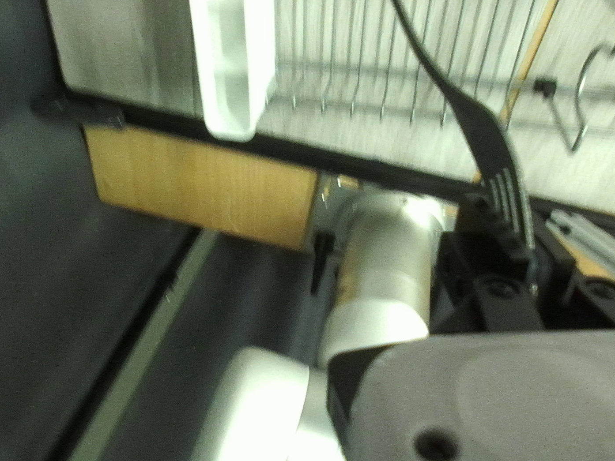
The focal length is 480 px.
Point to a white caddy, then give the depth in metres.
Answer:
[230, 58], 0.374 metres

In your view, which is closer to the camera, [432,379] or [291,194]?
[432,379]

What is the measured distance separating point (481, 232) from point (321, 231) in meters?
0.455

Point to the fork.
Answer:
(485, 135)

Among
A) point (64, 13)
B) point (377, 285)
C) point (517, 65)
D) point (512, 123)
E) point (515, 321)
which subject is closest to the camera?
point (515, 321)

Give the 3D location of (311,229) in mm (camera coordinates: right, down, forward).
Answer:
(5, -1, 595)

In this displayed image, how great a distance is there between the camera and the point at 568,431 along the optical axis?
0.066 metres

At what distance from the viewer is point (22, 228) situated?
20.91 inches

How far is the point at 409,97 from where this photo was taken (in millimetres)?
461

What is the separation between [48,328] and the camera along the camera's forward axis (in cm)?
58.2

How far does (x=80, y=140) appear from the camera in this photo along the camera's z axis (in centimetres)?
59.6

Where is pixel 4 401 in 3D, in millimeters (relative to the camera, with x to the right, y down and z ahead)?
(-337, 191, 522)

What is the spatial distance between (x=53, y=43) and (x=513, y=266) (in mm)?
566

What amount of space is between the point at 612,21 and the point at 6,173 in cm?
58.9

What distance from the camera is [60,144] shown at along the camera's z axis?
570 mm

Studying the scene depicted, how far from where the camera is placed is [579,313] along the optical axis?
0.113 m

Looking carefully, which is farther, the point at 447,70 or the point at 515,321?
the point at 447,70

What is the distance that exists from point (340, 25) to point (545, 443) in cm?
42.6

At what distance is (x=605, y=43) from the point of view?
39.8 cm
